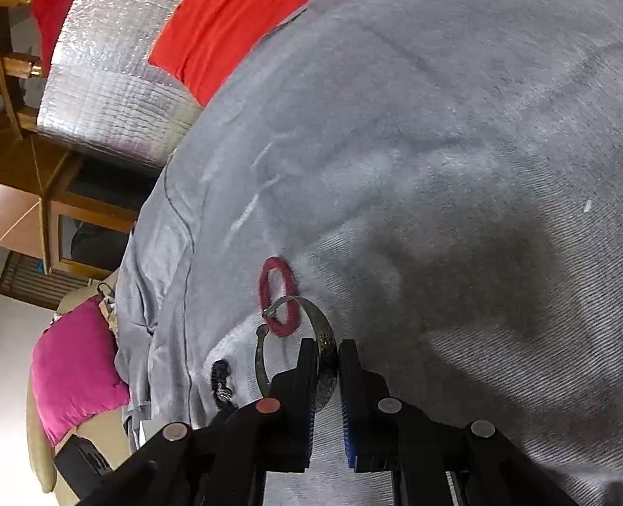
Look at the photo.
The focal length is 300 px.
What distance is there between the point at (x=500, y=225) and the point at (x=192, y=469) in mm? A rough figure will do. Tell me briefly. Best guess: 136 mm.
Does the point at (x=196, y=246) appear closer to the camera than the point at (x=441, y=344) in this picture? no
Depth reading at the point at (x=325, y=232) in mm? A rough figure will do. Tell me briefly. Somewhere near 183 mm.
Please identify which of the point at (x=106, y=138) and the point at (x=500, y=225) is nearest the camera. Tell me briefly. The point at (x=500, y=225), it seems.
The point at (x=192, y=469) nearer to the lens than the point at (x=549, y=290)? yes
